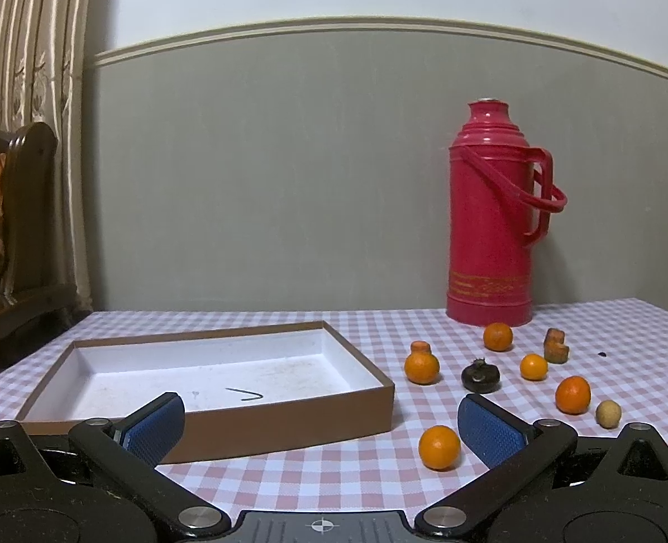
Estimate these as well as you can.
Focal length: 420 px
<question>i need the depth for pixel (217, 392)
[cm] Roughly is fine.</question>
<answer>43 centimetres</answer>
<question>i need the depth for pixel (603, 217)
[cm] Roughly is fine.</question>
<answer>76 centimetres</answer>
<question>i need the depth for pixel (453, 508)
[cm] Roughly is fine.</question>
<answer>6 centimetres</answer>
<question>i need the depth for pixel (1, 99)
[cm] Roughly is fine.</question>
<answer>65 centimetres</answer>
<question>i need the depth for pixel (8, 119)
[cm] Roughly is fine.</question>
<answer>66 centimetres</answer>
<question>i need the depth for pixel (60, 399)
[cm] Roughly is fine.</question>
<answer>35 centimetres</answer>
